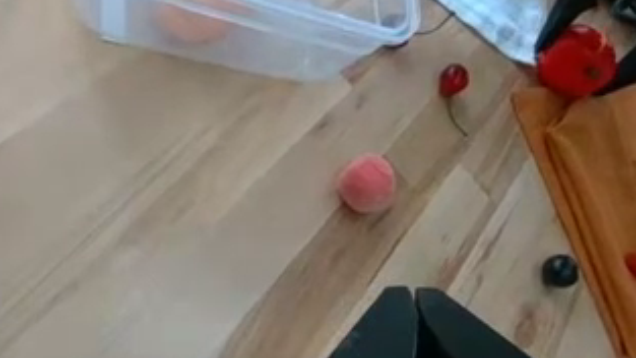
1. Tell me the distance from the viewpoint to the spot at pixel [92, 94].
Around 13.1in.
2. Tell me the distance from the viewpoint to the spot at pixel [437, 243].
Around 16.5in.
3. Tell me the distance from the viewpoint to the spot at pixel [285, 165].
Around 14.9in.
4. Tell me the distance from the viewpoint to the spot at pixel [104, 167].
Around 12.7in.
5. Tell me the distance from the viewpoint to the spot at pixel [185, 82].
Around 14.3in.
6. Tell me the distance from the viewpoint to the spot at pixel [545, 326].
Around 17.5in.
